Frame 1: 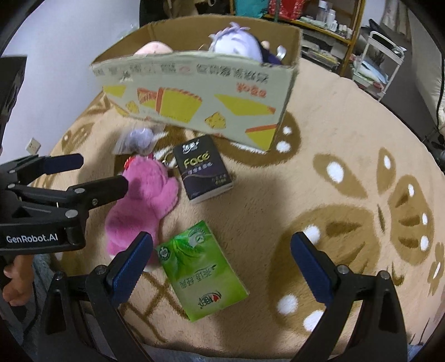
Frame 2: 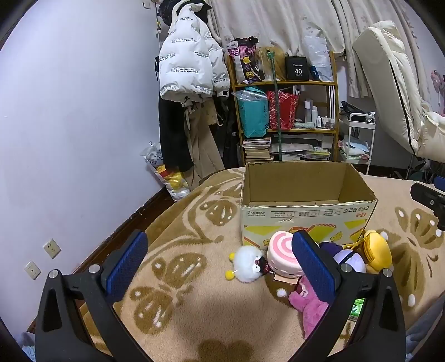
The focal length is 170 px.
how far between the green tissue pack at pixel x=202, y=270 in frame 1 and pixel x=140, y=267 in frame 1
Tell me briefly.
2 inches or so.
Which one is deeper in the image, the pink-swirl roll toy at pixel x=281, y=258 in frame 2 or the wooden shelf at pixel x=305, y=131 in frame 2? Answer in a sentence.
That would be the wooden shelf.
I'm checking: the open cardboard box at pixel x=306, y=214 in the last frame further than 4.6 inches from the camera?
yes
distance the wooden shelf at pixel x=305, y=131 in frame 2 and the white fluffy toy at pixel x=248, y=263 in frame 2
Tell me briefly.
Somewhere around 40 inches.
